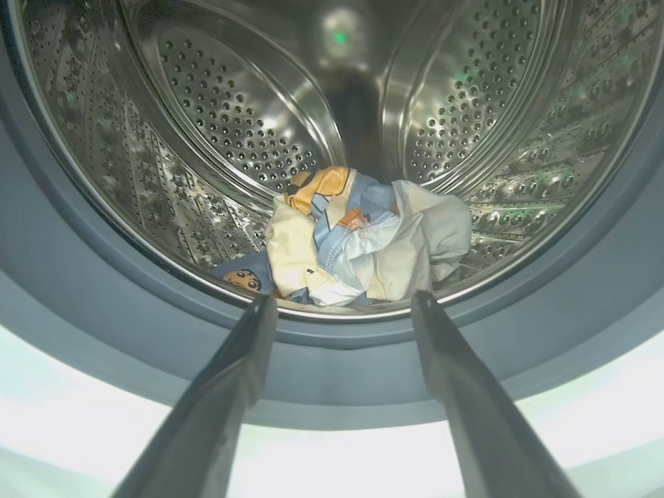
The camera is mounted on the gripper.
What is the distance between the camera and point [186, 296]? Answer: 21.7 centimetres
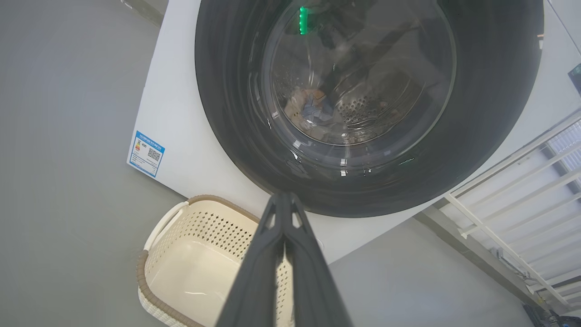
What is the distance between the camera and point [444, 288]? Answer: 102.7 centimetres
